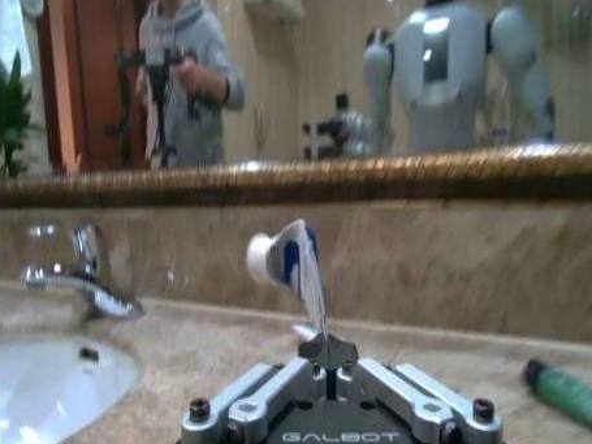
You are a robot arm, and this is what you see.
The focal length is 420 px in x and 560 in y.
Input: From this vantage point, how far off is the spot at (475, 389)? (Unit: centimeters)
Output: Its depth is about 43.1 centimeters.
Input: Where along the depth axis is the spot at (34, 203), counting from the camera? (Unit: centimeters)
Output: 87.3 centimeters.
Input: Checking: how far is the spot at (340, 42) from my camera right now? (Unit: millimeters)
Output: Looks like 2759 millimeters.
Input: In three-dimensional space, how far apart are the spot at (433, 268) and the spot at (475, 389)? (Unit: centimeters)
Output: Around 14.7 centimeters.
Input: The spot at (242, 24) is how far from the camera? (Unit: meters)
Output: Its depth is about 2.296 meters.
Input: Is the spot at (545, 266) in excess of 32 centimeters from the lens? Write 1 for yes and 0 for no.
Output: 1
